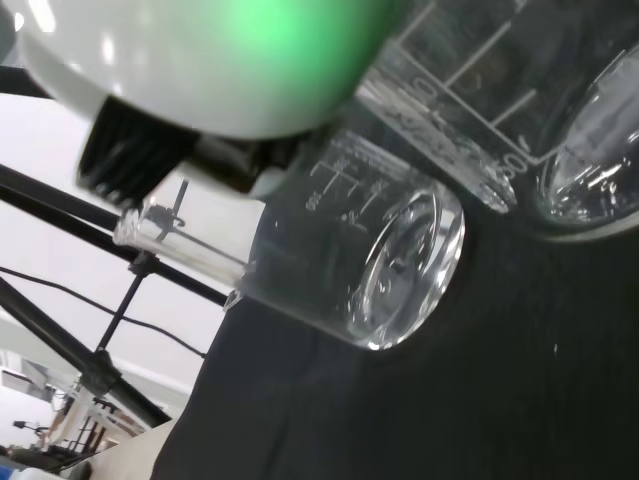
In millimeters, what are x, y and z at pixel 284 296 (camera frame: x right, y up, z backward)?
(-13, -19, -206)

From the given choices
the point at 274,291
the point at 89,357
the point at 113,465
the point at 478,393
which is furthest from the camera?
the point at 113,465

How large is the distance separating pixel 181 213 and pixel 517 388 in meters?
0.109

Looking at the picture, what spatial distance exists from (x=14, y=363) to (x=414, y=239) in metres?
2.630

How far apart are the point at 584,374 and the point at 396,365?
0.256 feet

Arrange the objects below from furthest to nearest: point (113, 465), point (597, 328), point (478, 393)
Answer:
point (113, 465) → point (478, 393) → point (597, 328)

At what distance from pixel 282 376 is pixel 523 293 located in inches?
6.50

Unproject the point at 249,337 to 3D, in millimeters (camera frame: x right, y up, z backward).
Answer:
(-46, -61, -387)

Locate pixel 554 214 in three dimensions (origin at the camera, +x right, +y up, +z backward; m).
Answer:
(0.059, 0.007, -0.155)

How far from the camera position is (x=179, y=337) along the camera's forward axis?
803 mm

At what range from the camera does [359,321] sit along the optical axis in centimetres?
21.0

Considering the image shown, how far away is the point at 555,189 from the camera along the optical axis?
15.8 cm

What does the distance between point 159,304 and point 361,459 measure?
2.011 ft

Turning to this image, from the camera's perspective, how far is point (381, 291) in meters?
0.208

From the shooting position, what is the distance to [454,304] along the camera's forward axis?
0.178 m

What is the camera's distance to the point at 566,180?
0.155 meters

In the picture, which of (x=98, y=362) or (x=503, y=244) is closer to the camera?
(x=503, y=244)

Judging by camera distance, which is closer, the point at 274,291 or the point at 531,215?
the point at 531,215

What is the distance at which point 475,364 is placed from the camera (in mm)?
156

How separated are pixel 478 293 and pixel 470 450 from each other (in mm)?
44

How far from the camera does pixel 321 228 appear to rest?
220 millimetres

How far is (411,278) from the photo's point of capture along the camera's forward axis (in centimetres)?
19.7
